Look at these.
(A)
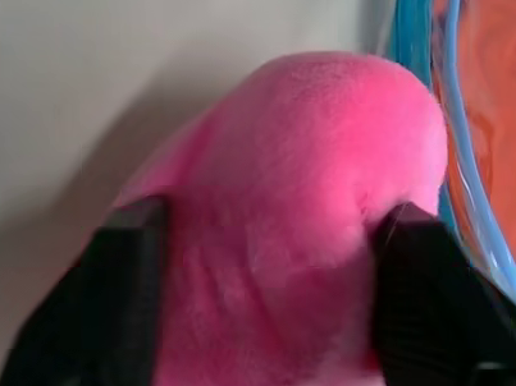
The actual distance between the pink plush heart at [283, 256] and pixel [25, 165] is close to 8 cm.
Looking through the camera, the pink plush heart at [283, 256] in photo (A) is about 8 cm away.
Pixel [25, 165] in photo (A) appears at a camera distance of 13 cm.
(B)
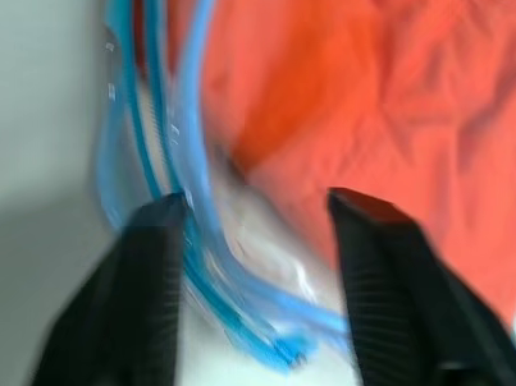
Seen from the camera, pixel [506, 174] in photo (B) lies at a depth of 17 cm.
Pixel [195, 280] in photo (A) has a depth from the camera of 8 cm.
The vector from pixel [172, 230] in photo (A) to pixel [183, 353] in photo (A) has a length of 2 cm.
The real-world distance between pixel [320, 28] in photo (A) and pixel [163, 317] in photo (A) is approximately 14 cm.
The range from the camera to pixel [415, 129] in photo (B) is 15 cm.
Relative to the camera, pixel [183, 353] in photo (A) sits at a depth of 9 cm.
